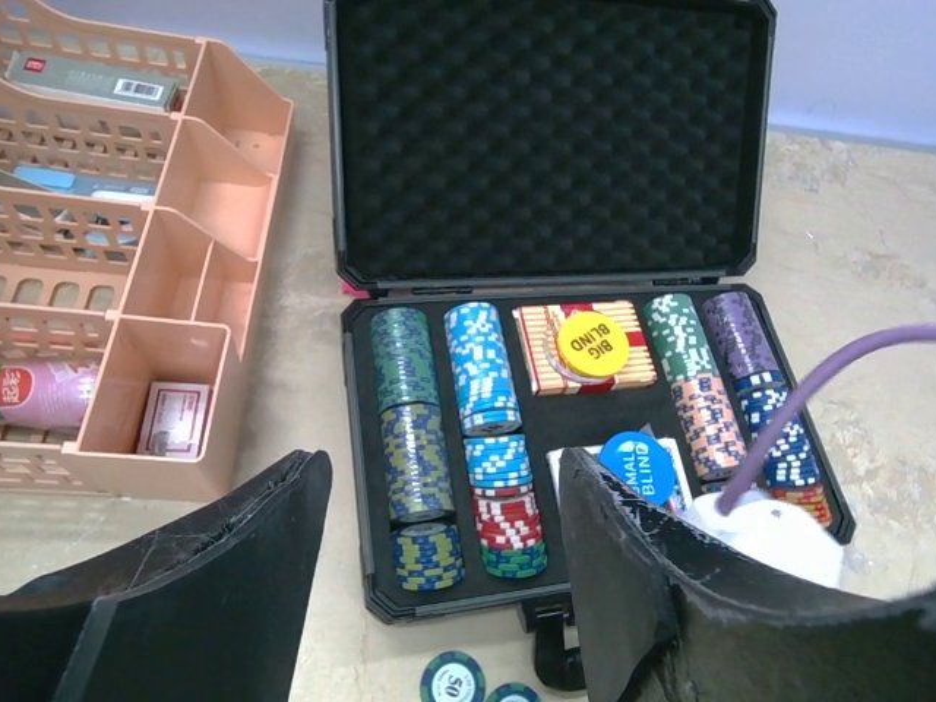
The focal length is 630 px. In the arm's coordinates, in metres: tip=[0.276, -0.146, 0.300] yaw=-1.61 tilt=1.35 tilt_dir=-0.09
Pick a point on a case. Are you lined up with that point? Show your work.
Case: at (547, 146)
Where the gripper would land, going straight down: (375, 607)
Offset right in the image ≈ 0.099 m
Offset up in the image ≈ 0.313 m
Image right, in the arm's axes = (cos(yaw), sin(yaw)) = (cos(-1.61), sin(-1.61)) = (-0.039, -0.999)
Image up, in the arm's axes = (-sin(yaw), cos(yaw)) = (0.999, -0.039)
Move = offset right × image right + offset up × image up = 0.099 × (-0.039, -0.999) + 0.313 × (0.999, -0.039) = (0.309, -0.111) m
New position = tip + move = (0.276, -0.146) + (0.309, -0.111) = (0.585, -0.257) m
Distance to move = √(0.309² + (-0.111)²) = 0.328 m
Lined up (within 0.02 m)? 0.328 ≥ 0.02, so no
